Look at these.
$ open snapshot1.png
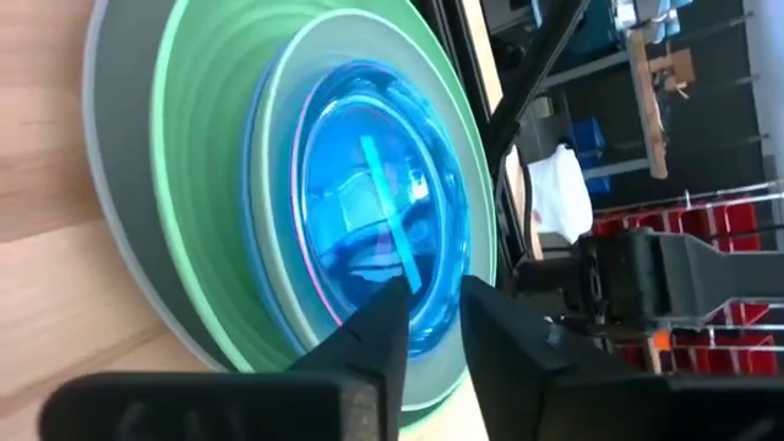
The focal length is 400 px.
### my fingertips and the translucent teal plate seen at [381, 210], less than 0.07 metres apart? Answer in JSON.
{"answer": false}

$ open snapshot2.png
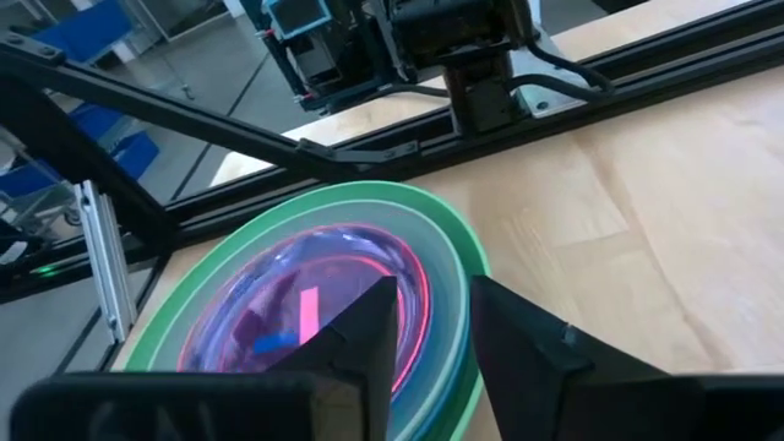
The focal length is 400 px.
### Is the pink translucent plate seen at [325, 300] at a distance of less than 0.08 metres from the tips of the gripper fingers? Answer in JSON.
{"answer": false}

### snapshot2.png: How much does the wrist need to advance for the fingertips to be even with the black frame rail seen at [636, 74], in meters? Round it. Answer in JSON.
{"answer_m": 0.24}

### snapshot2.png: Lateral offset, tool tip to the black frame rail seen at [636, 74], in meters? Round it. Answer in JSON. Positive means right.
{"right_m": 0.18}

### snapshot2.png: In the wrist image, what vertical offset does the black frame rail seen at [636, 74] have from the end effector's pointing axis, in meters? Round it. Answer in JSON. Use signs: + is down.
{"down_m": -0.06}

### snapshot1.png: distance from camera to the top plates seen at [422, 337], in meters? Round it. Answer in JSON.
{"answer_m": 0.21}

